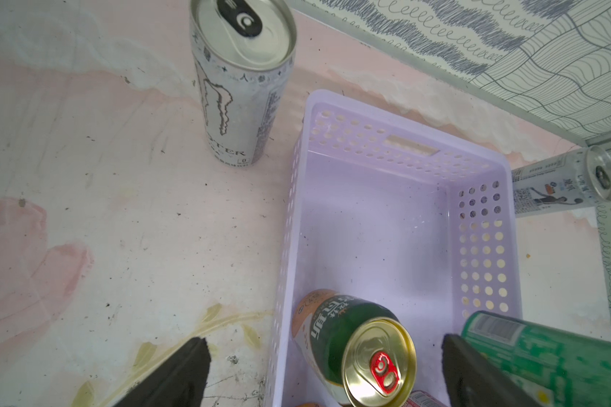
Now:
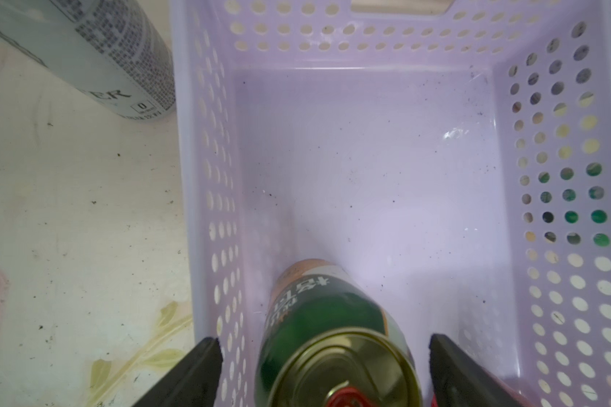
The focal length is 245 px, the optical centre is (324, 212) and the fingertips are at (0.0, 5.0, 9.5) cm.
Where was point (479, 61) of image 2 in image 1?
[443, 182]
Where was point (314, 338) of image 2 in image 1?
[371, 319]
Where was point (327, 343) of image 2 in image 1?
[375, 324]
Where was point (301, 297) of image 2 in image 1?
[351, 302]
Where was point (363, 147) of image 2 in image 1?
[369, 218]
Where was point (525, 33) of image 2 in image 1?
[469, 175]
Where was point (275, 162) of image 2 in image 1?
[312, 215]
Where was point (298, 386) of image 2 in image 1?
[358, 346]
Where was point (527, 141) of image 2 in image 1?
[467, 238]
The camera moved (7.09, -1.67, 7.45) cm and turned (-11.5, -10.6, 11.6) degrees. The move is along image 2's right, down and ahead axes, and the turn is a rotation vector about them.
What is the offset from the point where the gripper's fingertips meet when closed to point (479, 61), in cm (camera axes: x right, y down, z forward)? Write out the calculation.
In image 1: (443, 182)
Lens distortion: small, but non-square pixels can throw off triangulation
Estimated depth ≈ 21.9 cm
Right of the camera ≈ 13.9 cm
Down from the camera ≈ -12.6 cm
From the fingertips = (right, down, depth) - fingertips = (13.9, -12.6, 21.9) - (0.0, 5.0, 9.5) = (13.9, -17.6, 12.4) cm
Between the fingers? no
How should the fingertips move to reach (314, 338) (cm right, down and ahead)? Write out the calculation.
In image 1: (371, 319)
Lens distortion: small
Corrected for the turn = (371, 319) rotated by (11.5, 10.6, -11.6) degrees = (432, 253)
Disparity in x = 432 - 314 = 118 px
Pixels from centre = 432 - 324 = 108 px
Depth = (focal length * move right - pixels from centre * move ahead) / disparity = (245 * 7.09 - 108 * 7.45) / 118 = (1737.05 - 804.6) / 118 = 932.45 / 118 = 7.9 cm
Right of the camera ≈ -0.3 cm
Down from the camera ≈ 3.8 cm
From the fingertips = (right, down, depth) - fingertips = (-0.3, 3.8, 7.9) - (0.0, 5.0, 9.5) = (-0.3, -1.2, -1.6) cm
Between the fingers? no
